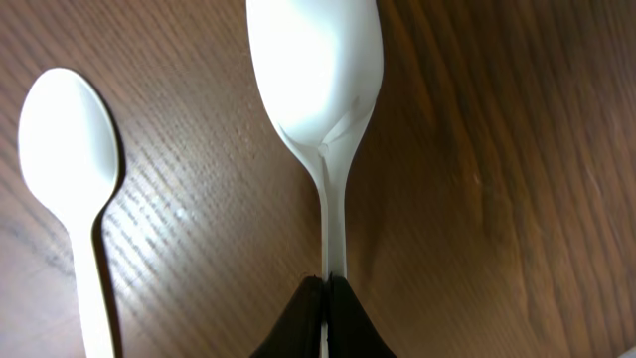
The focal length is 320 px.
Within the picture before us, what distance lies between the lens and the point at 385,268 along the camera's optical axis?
175 millimetres

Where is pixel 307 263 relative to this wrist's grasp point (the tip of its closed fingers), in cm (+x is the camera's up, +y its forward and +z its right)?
(-0.9, 7.2, -0.6)

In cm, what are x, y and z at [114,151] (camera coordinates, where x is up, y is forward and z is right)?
(1.2, 13.7, -8.8)

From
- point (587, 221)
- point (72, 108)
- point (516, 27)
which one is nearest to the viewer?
point (72, 108)

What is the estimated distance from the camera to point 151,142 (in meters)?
0.14

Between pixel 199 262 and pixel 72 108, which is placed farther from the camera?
pixel 199 262

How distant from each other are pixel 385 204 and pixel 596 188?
128 mm

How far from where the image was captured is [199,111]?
0.463ft

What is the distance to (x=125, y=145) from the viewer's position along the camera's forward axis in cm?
14.0

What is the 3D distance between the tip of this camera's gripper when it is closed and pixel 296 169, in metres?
0.07

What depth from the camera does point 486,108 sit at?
16.2 cm

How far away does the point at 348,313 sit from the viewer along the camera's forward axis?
6.9 cm

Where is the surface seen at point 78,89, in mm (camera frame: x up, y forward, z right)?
(37, 130, -99)

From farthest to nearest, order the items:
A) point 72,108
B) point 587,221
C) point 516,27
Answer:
point 587,221, point 516,27, point 72,108

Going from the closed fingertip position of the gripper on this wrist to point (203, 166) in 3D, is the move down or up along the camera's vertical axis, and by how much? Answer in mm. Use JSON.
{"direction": "up", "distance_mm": 40}

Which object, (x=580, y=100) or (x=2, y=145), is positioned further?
(x=580, y=100)

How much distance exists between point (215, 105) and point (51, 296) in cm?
12.0

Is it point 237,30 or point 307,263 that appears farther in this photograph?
point 307,263

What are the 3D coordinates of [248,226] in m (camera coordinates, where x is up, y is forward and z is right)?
(-0.023, 0.158, -0.035)

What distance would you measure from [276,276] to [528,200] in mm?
144

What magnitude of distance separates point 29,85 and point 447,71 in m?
0.18

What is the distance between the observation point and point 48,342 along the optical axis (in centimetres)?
15.6

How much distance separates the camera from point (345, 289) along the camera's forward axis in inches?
3.22

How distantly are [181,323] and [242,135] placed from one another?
0.10m

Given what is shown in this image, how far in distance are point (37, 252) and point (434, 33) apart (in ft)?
0.68

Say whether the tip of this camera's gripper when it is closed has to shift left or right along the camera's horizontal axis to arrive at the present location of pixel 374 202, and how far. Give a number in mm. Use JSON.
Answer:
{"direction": "right", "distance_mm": 28}

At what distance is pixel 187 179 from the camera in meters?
0.15
